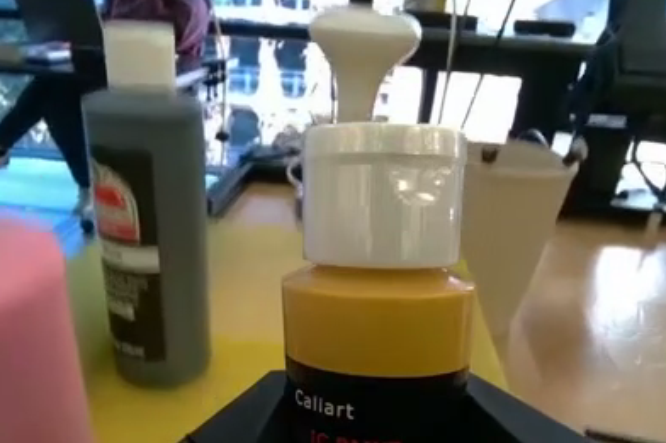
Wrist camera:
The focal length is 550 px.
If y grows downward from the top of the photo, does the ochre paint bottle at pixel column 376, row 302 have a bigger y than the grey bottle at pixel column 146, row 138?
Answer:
Yes
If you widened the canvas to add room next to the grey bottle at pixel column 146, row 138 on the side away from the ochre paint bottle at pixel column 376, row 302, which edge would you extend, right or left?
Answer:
Left
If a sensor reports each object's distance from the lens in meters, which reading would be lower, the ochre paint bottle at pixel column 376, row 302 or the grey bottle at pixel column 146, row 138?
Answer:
The ochre paint bottle
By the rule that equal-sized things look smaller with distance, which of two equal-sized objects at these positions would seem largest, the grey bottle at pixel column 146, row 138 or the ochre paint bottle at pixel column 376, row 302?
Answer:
The ochre paint bottle
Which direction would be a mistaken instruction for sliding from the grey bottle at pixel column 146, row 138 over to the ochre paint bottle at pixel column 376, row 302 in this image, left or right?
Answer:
Left
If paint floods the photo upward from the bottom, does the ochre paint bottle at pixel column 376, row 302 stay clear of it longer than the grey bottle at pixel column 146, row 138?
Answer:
No
